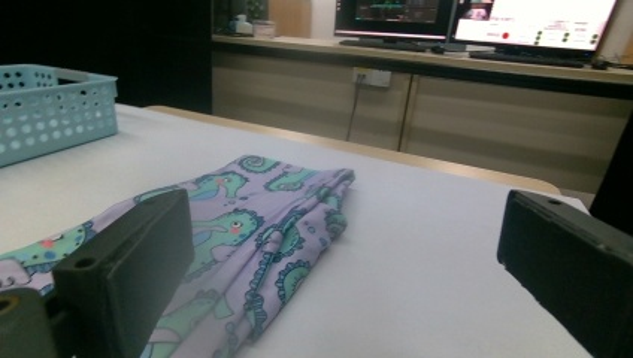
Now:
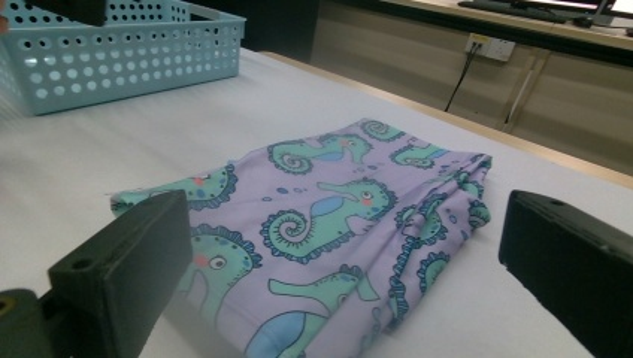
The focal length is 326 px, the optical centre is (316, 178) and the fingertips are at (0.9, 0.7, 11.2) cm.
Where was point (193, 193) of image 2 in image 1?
[39, 256]
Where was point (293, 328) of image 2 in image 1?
out of view
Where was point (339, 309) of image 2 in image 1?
[192, 332]
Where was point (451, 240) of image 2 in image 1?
[309, 248]
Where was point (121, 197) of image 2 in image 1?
out of view
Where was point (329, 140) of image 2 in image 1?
[205, 181]
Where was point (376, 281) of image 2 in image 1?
[233, 298]
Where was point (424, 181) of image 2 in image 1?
[291, 201]
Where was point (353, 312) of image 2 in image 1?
[207, 332]
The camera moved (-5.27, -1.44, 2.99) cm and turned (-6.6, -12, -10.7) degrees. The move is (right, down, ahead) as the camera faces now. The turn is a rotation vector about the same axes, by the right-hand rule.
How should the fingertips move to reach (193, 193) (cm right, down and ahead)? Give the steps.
Match in image 1: (39, 256)
Lens distortion: small
Without the rotation = (39, 256) rotated by (6.6, 12, 10.7) degrees = (137, 171)
Shift in x = 137 - 193 = -56 px
Pixels from centre = 137 - 316 = -179 px
Depth = (focal length × move right - pixels from centre × move ahead) / shift = (326 × (-5.27) - (-179) × 2.99) / (-56) = (-1718.02 - (-535.21)) / (-56) = -1182.81 / (-56) = 21.1 cm
Right of the camera = (x - centre x) × depth / focal length = (193 - 316) × 21.1 / 326 = -8.0 cm
Down from the camera = (y - centre y) × depth / focal length = (193 - 178) × 21.1 / 326 = 1.0 cm
Offset = (right, down, depth) - fingertips = (-8.0, 1.0, 21.1) - (0.9, 0.7, 11.2) = (-8.9, 0.3, 9.9) cm
Between the fingers? no
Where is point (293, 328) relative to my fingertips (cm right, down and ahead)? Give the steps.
Match in image 1: out of view, so can't triangulate
Depth ≈ 14.8 cm
Right of the camera = (x - centre x) × depth / focal length = (293 - 316) × 14.8 / 326 = -1.0 cm
Down from the camera = (y - centre y) × depth / focal length = (328 - 178) × 14.8 / 326 = 6.8 cm
Offset = (right, down, depth) - fingertips = (-1.0, 6.8, 14.8) - (0.9, 0.7, 11.2) = (-1.9, 6.1, 3.6) cm
Between the fingers? no
